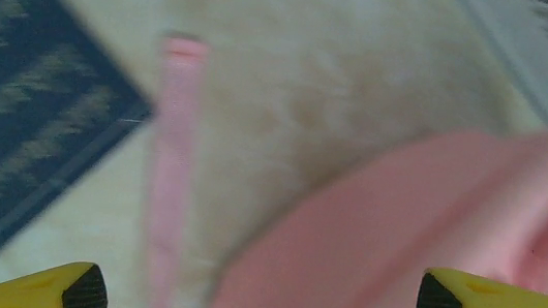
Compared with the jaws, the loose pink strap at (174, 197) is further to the left in the image.
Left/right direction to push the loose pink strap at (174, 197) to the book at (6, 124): left.
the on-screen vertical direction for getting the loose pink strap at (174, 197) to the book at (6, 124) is up
